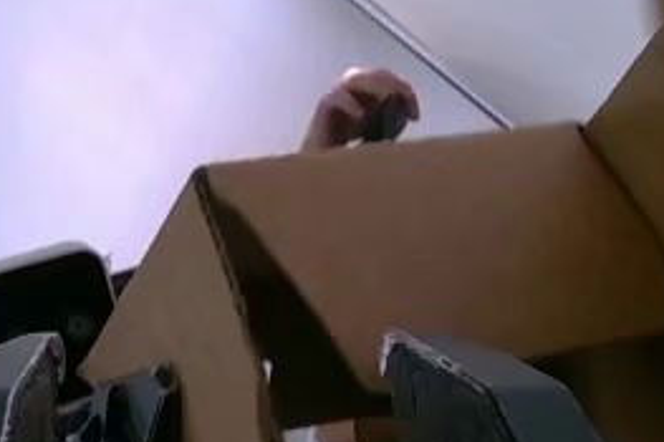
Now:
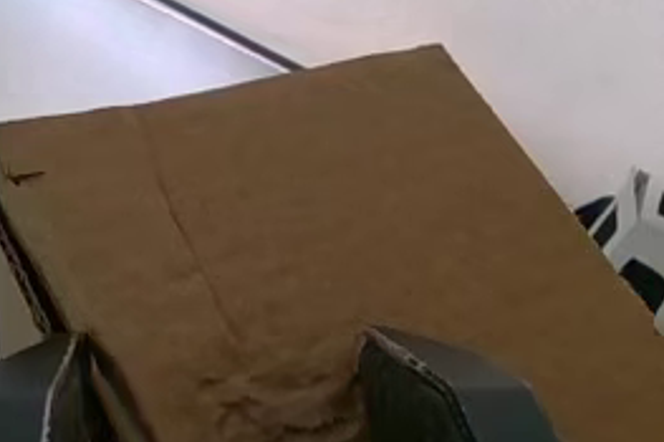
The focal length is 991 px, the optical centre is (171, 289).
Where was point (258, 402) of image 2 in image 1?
moved
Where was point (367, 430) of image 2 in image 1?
on the gripper
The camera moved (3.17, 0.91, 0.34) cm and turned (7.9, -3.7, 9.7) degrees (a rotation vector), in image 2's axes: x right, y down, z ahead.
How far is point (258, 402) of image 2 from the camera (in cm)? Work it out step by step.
In image 1: it moved, so can't triangulate
Depth ≈ 10.0 cm
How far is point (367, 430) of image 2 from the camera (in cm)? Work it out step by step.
In image 1: it moves with the camera, so can't triangulate
Depth ≈ 9.7 cm
